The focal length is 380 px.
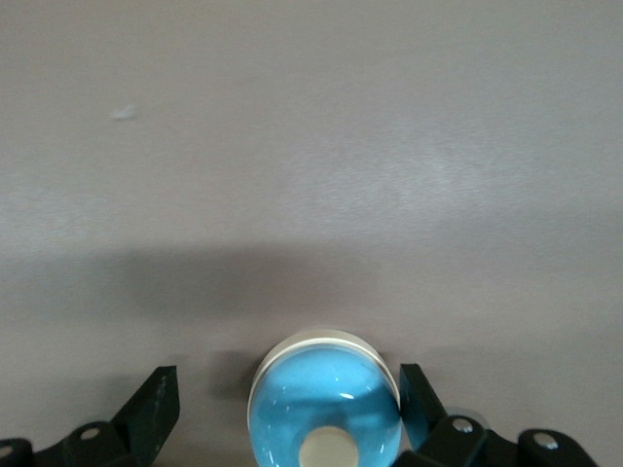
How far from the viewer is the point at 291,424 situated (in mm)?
127

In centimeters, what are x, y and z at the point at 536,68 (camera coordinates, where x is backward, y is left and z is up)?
(-16.6, -9.9, 7.4)

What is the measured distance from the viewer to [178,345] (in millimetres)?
164

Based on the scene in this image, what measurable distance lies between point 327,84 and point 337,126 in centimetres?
1.9

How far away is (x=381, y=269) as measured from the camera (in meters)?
0.166

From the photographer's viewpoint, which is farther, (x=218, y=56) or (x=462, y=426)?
(x=218, y=56)

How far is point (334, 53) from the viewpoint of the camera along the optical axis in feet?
0.537

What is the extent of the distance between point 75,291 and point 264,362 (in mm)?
88

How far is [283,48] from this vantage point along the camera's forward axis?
0.163 m

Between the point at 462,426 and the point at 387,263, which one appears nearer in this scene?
the point at 462,426

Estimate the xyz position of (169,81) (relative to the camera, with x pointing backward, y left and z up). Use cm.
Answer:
(-16.3, 6.3, 6.7)

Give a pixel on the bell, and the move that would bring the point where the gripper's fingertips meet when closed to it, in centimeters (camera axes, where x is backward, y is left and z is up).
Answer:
(324, 405), offset (3.8, -1.4, 0.2)

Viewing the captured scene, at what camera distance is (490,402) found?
167 millimetres

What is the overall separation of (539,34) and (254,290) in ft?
0.555

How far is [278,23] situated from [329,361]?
0.142 meters

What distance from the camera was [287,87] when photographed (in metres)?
0.164

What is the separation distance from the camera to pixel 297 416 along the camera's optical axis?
127 mm
